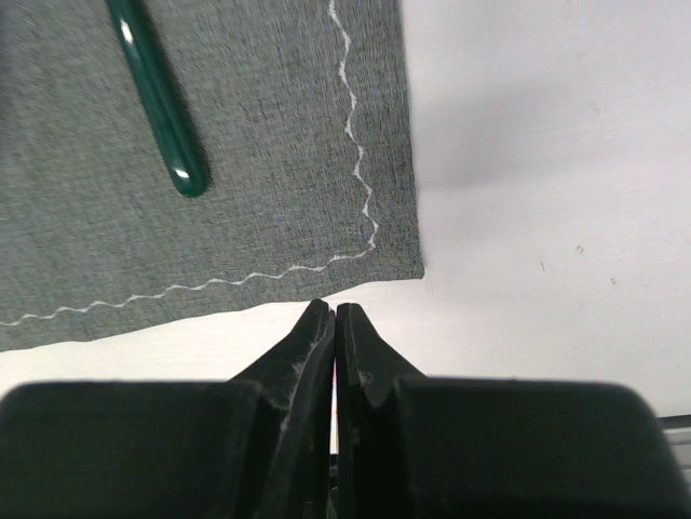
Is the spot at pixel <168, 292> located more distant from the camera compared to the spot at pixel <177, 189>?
Yes.
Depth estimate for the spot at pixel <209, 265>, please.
21.6 centimeters.
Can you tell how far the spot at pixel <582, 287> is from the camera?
22.0 centimeters.
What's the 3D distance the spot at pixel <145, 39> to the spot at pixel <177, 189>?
5.9 centimeters.
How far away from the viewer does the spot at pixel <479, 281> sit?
21.9 centimeters.
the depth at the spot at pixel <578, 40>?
16.1 centimeters.
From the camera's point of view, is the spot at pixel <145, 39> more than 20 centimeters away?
No.
